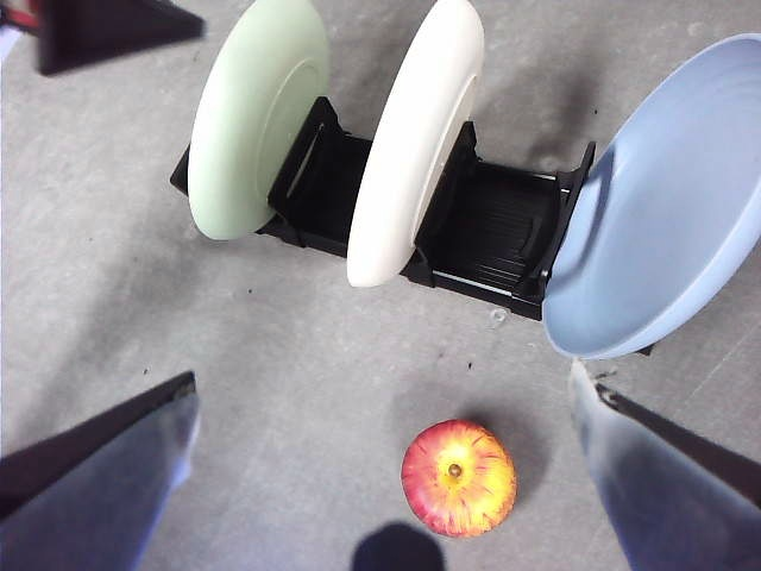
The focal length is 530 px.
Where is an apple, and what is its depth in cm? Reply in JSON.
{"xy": [460, 479], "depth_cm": 32.5}
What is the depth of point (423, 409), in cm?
40.9
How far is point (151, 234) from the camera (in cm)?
55.6
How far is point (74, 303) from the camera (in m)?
0.554
